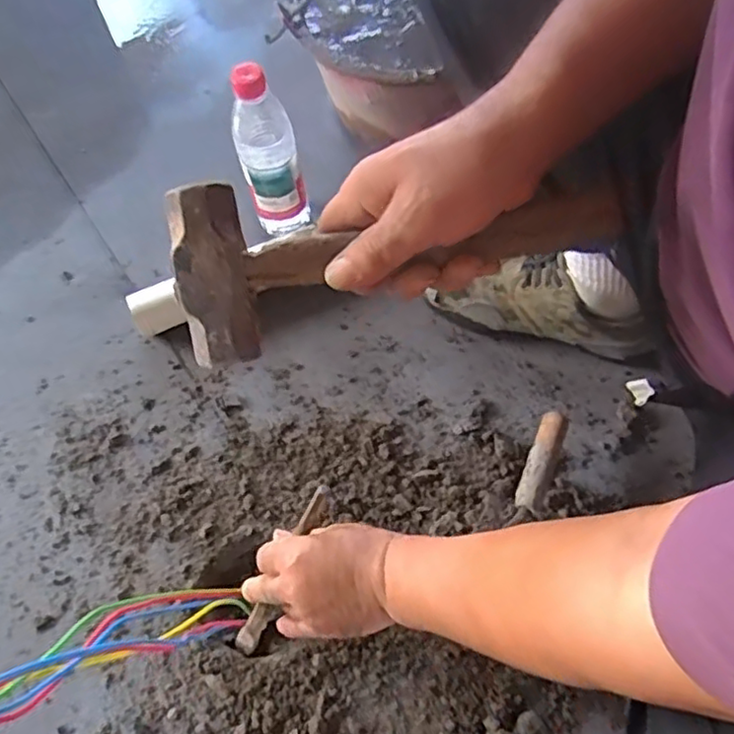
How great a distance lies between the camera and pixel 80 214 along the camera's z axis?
85.8cm

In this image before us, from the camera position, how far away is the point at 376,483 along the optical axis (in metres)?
0.676

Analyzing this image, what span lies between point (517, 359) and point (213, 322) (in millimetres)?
443

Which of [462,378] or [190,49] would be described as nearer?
[462,378]

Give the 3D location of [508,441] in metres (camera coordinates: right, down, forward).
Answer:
(0.147, 0.077, 0.691)

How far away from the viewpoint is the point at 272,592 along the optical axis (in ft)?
1.752

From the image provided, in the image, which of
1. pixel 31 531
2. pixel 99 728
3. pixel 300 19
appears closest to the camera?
pixel 99 728

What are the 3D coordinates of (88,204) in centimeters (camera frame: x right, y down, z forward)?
(-36.3, -21.1, 86.3)

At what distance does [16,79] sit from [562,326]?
33.08 inches

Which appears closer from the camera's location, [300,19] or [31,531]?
[31,531]

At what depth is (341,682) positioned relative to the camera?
60.7cm

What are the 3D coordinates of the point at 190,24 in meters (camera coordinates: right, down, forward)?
(-0.268, -0.523, 1.006)

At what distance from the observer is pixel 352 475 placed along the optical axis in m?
0.684

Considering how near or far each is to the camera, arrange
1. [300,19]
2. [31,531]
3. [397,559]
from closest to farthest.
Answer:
1. [397,559]
2. [31,531]
3. [300,19]

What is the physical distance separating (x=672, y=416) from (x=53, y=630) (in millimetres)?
641

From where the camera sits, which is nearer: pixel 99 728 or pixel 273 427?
pixel 99 728

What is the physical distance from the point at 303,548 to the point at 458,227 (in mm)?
290

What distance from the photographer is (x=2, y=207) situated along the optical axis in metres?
0.869

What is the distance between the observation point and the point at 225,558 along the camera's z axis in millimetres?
670

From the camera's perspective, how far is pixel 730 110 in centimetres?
26.5

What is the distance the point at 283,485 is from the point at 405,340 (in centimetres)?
21.0

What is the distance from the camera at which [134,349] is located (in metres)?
0.764

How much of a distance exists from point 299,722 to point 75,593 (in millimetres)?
248
